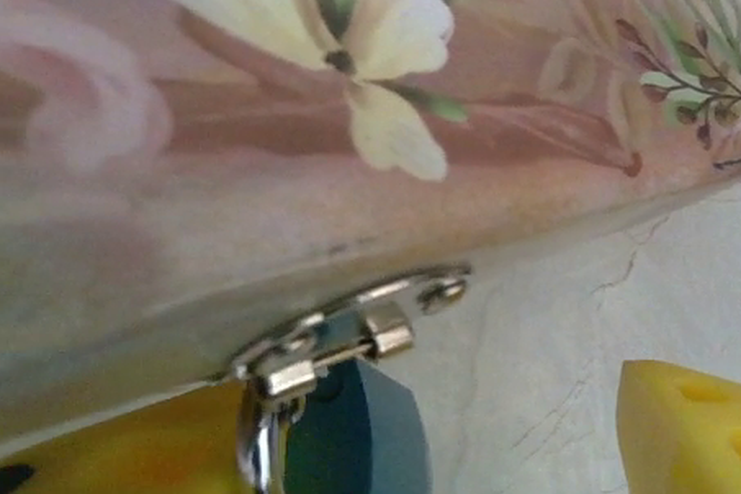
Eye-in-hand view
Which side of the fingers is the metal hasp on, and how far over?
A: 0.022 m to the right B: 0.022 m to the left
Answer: B
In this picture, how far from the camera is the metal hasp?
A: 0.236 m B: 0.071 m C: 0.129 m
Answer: B
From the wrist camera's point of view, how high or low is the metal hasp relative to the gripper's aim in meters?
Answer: 0.019 m up
